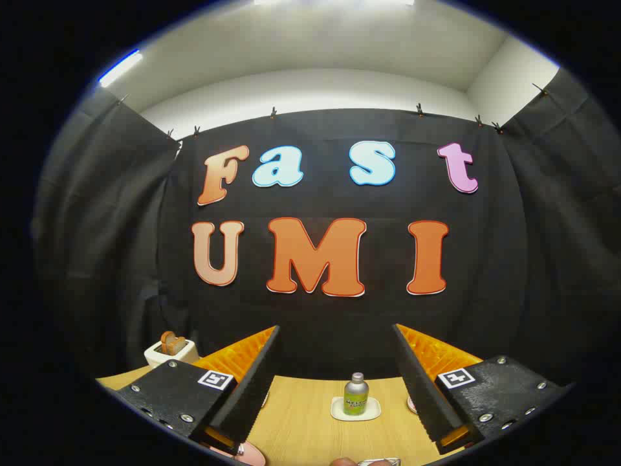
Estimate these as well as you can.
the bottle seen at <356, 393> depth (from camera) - 35.0 centimetres.
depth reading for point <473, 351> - 55.9 centimetres.
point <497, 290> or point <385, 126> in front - Point <497, 290>.
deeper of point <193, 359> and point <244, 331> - Point <244, 331>.
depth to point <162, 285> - 89.6 centimetres.
